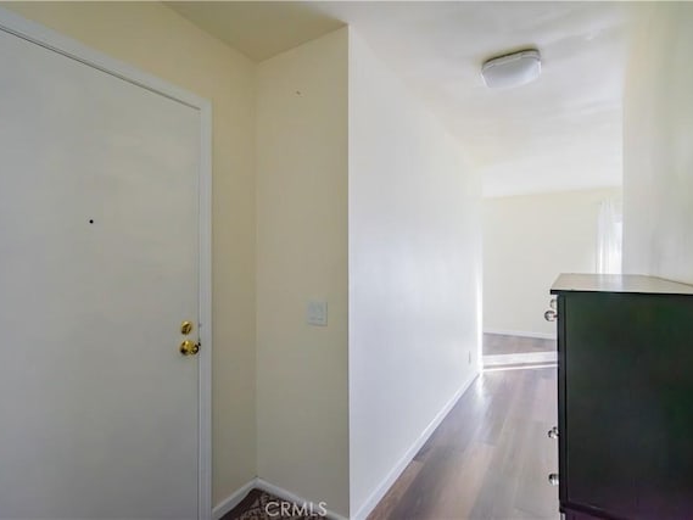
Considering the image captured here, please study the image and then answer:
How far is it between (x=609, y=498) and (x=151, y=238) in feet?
5.61

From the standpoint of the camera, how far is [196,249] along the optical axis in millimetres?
1663

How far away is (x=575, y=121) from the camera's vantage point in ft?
9.22

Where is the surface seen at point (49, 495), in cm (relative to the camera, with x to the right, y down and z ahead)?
(-100, 79, 118)

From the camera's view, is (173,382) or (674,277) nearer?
(674,277)

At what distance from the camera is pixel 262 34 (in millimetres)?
1746

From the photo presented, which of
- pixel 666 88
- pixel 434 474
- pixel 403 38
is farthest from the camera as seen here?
pixel 434 474

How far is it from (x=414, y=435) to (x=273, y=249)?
5.29 ft

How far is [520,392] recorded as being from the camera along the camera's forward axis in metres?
3.56

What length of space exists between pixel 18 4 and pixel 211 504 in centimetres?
213

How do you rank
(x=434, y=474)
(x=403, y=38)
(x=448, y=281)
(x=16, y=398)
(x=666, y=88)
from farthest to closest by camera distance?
1. (x=448, y=281)
2. (x=434, y=474)
3. (x=403, y=38)
4. (x=666, y=88)
5. (x=16, y=398)

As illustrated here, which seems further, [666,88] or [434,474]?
[434,474]

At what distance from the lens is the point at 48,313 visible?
119cm

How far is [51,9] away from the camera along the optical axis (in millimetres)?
1192

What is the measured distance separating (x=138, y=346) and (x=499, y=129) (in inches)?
117

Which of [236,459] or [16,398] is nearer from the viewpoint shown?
[16,398]

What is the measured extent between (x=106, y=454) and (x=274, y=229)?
120 centimetres

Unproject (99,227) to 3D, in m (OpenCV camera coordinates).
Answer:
(-0.92, -0.12, 1.32)

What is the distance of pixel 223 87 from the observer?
1.82 meters

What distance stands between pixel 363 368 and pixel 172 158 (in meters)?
1.34

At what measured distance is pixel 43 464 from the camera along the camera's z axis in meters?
1.17

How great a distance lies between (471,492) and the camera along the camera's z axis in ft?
6.69

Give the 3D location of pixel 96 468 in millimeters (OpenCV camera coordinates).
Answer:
(-926, 771, 1311)
